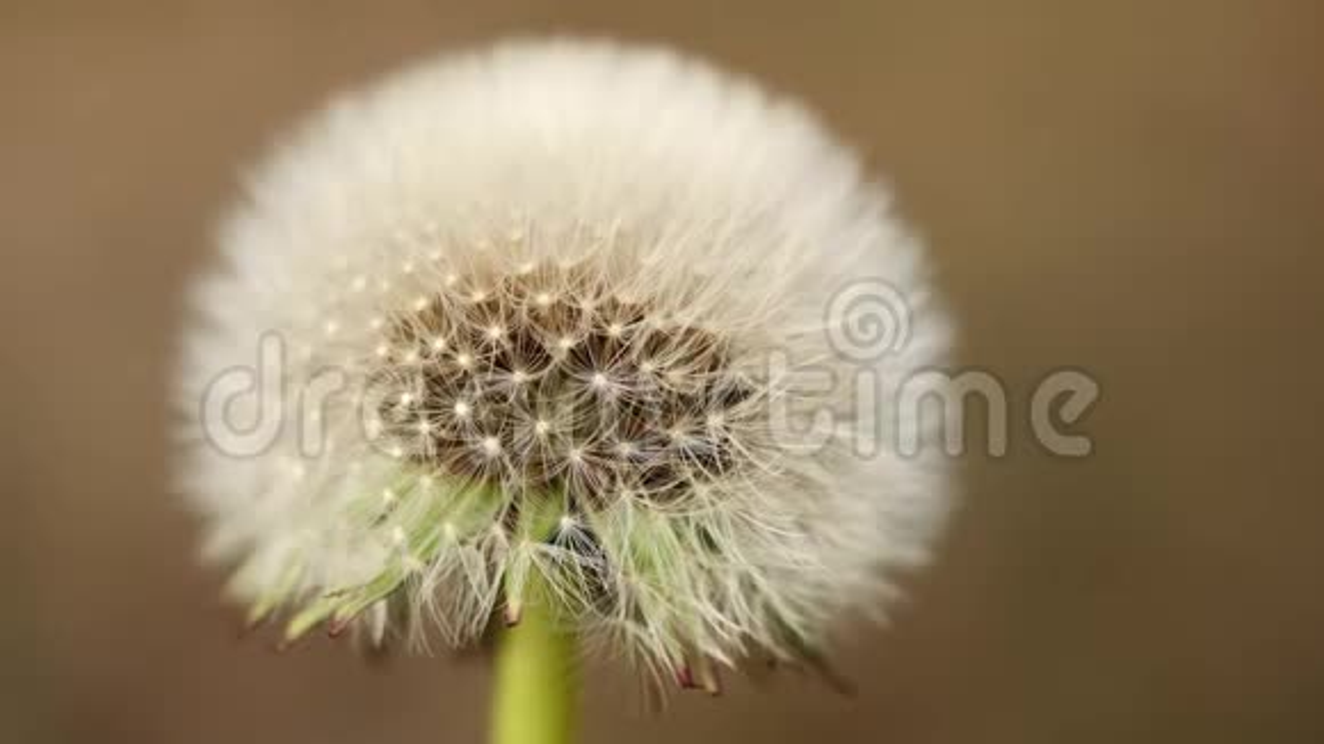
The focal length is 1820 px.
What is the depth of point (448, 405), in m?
0.10
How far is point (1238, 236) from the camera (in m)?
0.14
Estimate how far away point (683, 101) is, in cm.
11.1
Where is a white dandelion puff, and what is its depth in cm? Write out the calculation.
Location: (564, 364)
Opposite edges: (202, 316), (941, 473)
Span in pixels = √((941 - 202)² + (473 - 316)²) = 755 px
Physical span ≈ 4.4 cm
Distance from the camera = focal length × physical span / span in pixels = 1820 × 4.4 / 755 = 10.6 cm
